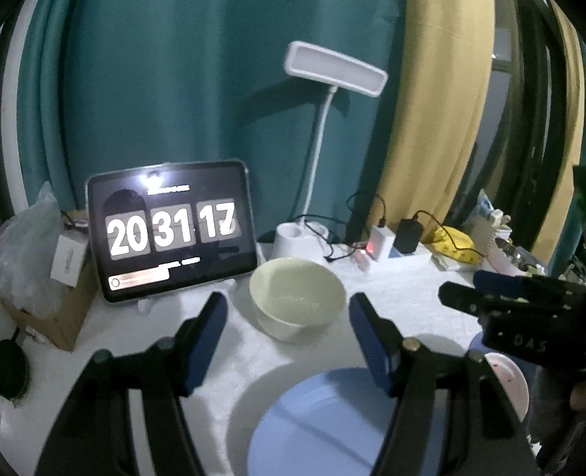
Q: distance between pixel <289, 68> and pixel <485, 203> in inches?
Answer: 24 inches
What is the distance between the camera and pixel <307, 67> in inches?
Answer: 9 inches
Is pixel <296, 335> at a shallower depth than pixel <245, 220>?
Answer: yes
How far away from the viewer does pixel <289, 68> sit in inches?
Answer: 9 inches
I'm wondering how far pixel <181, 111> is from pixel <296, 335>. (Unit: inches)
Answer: 14 inches
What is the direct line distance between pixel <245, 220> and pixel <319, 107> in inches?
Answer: 8 inches
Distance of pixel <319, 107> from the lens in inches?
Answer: 12 inches
